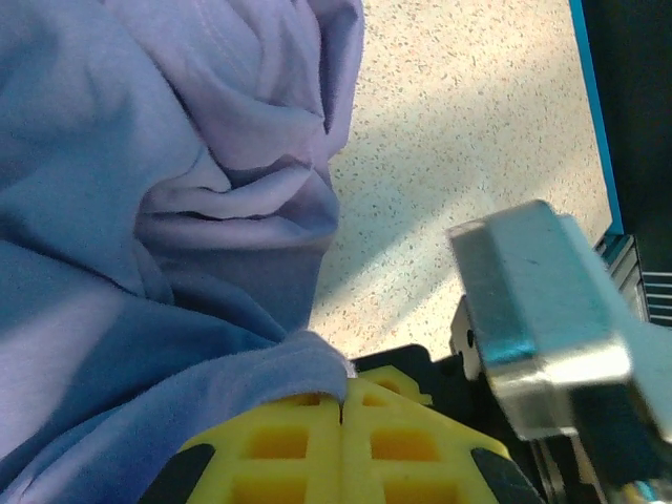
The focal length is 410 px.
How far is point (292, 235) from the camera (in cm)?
19.0
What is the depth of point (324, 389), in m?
0.077
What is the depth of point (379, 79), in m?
0.268
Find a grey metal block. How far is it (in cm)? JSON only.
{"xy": [530, 305], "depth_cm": 7.5}
